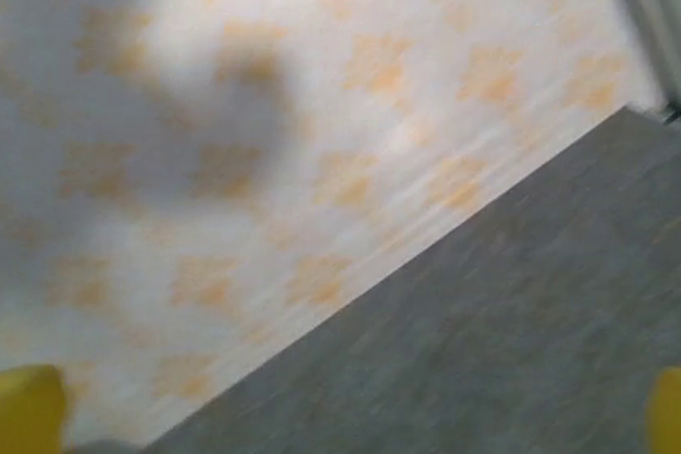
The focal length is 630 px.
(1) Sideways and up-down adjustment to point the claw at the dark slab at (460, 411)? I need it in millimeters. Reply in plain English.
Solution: 64 mm right and 243 mm down, roughly.
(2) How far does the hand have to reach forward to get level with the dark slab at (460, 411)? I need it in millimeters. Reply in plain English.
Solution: Close to 218 mm.
